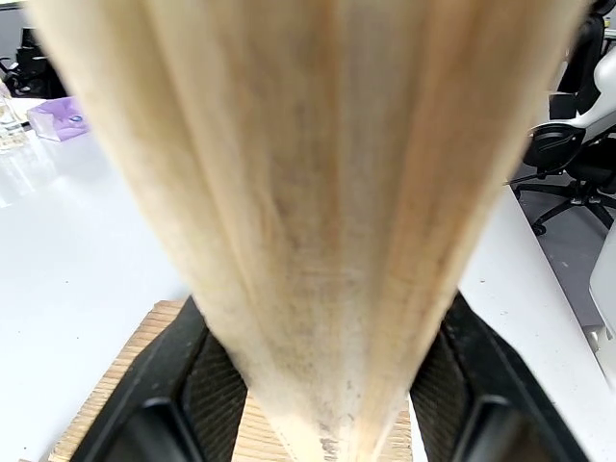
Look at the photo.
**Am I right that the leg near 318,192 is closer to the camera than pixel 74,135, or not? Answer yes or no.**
yes

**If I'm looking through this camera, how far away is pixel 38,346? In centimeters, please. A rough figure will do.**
27 cm

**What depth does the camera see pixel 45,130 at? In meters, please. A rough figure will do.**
0.65 m

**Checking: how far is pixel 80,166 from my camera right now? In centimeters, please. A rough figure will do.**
56 cm

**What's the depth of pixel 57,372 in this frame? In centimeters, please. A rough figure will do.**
25 cm

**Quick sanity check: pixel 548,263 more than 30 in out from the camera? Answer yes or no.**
no

